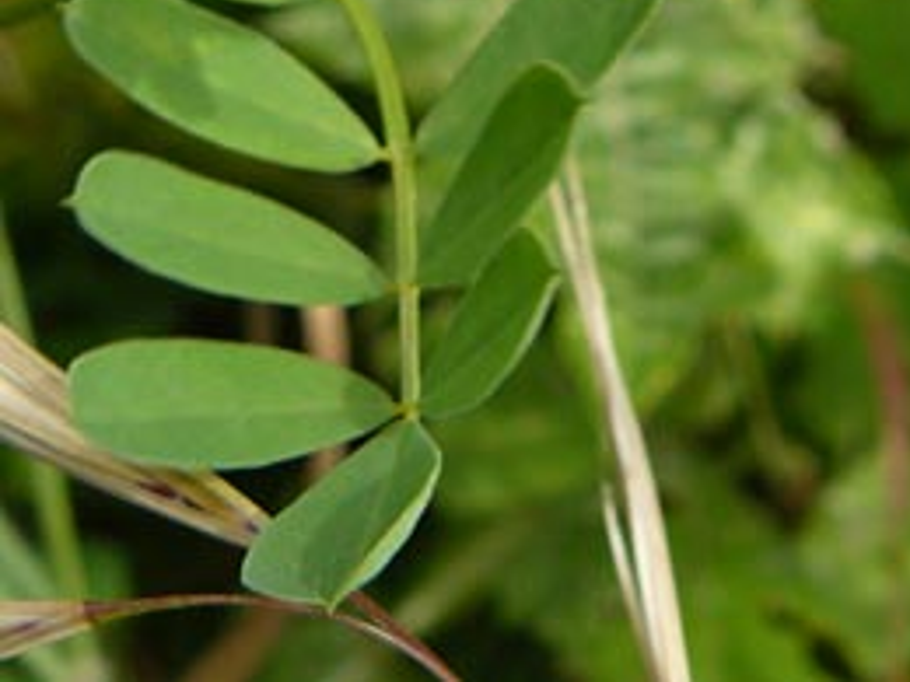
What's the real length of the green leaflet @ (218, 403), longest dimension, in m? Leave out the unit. 0.014
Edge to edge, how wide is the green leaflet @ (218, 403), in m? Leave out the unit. 0.005
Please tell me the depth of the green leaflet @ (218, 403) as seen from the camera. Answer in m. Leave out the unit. 0.158
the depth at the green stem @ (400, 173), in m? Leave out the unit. 0.168
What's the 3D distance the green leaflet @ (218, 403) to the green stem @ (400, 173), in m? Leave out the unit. 0.015
